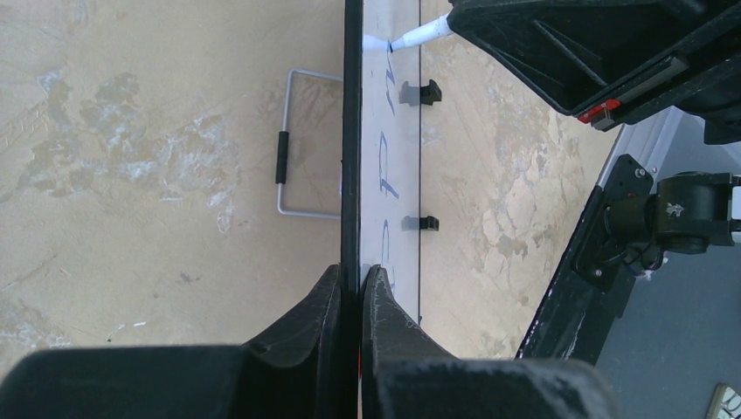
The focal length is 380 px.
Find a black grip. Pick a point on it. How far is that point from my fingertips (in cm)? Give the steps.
Where the fingertips would meet: pixel (356, 274), depth ≈ 14.8 cm
Black grip: pixel (281, 165), depth ≈ 37.8 cm
Ahead = object depth - fingertip depth = 37.8 - 14.8 = 23.0 cm
Right of the fingertips ≈ -8.7 cm
Down from the fingertips ≈ -7.2 cm
Distance = √(ahead² + right² + down²) = √(23.0² + (-8.7)² + (-7.2)²) = 25.6 cm
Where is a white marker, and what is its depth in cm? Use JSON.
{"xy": [436, 30], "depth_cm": 18.3}
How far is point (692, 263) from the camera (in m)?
0.58
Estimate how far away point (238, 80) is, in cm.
37.3
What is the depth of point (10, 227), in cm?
30.3
